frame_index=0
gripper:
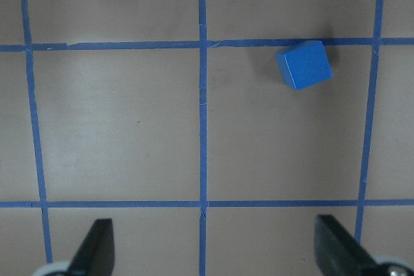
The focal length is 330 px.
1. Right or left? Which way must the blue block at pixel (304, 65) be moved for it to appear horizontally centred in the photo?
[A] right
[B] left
B
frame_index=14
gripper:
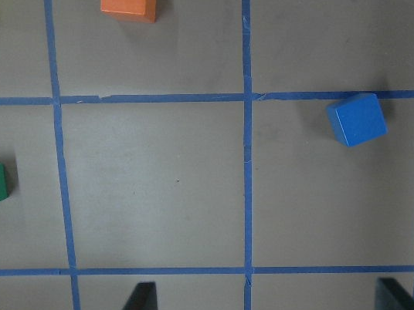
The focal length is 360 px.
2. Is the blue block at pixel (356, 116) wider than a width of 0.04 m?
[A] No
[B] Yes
B
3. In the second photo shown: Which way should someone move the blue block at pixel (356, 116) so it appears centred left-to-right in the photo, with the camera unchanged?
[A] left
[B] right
A
